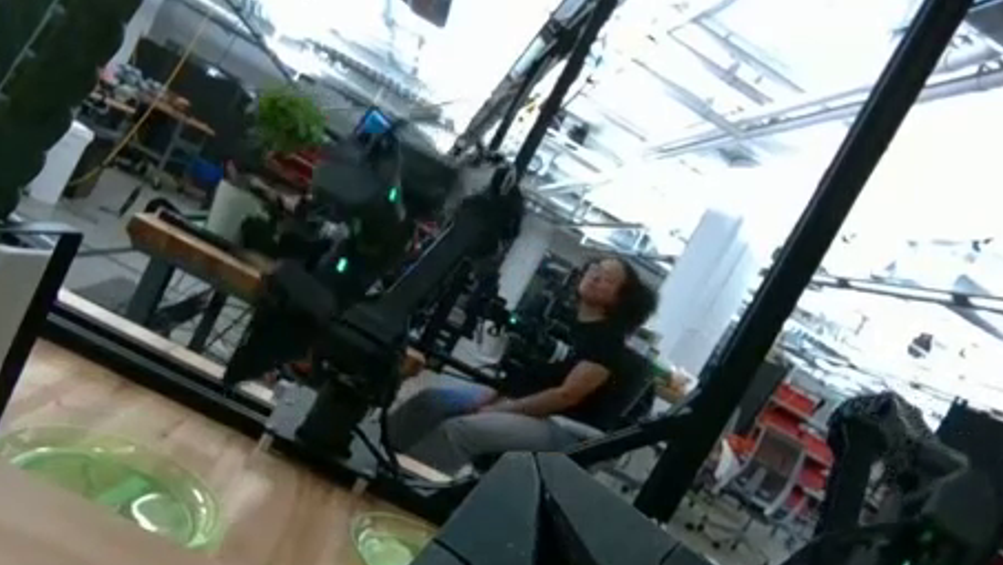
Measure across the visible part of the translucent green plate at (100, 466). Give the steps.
Real span ≈ 16.0 cm
Edge pixels: (29, 430), (217, 524)
Span in pixels = √((217 − 29)² + (524 − 430)²) = 210 px
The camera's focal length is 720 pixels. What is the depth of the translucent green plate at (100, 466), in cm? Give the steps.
Distance from the camera = focal length × real span / span in pixels = 720 × 16.0 / 210 = 54.9 cm
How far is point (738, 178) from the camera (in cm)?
468.0
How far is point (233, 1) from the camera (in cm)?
465.5
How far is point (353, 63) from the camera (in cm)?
475.6
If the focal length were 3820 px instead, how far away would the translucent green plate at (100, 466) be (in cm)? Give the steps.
Distance from the camera = focal length × real span / span in pixels = 3820 × 16.0 / 210 = 291.0 cm
